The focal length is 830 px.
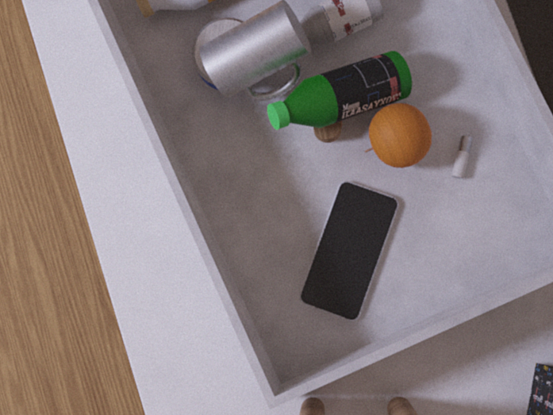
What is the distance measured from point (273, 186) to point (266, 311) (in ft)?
0.499

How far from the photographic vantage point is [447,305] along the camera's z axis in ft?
3.218

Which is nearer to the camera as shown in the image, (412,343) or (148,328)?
(412,343)

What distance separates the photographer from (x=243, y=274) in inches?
39.34

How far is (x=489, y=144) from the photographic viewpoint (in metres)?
0.996

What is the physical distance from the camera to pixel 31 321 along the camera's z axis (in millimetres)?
1955

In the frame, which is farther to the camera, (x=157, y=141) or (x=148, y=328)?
(x=148, y=328)

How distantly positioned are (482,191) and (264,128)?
273 mm

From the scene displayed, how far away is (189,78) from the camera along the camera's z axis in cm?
102.7

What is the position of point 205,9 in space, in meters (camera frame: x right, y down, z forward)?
(-0.088, -0.247, 1.034)

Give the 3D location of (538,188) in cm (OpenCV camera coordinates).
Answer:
(31.1, -2.3, 98.8)

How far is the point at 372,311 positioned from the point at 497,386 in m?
0.169

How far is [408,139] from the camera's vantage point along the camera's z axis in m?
0.930

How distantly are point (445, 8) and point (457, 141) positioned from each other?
0.541 ft

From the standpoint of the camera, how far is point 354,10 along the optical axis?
3.196ft

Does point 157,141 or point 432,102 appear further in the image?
point 432,102

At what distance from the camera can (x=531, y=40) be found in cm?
158.2
